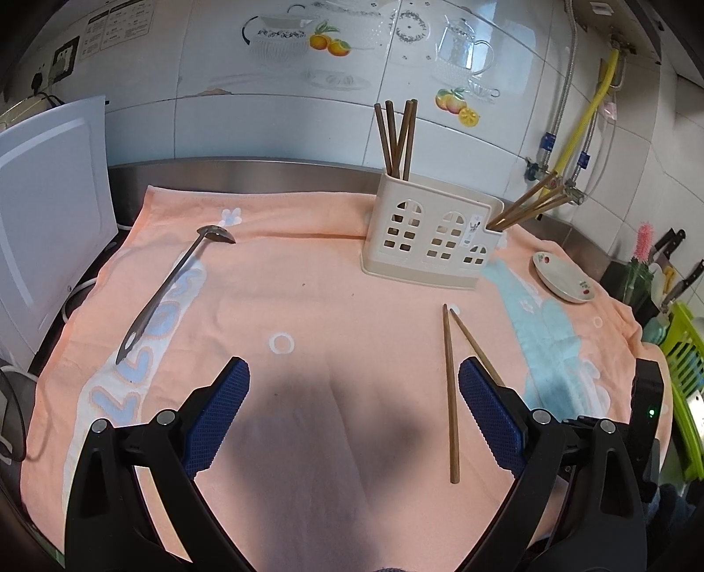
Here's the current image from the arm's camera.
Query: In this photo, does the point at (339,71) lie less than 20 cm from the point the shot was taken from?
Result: no
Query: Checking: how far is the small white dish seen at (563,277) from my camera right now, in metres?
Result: 0.519 m
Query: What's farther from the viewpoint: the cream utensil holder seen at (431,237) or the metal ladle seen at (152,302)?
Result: the cream utensil holder
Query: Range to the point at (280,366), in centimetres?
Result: 24.0 cm
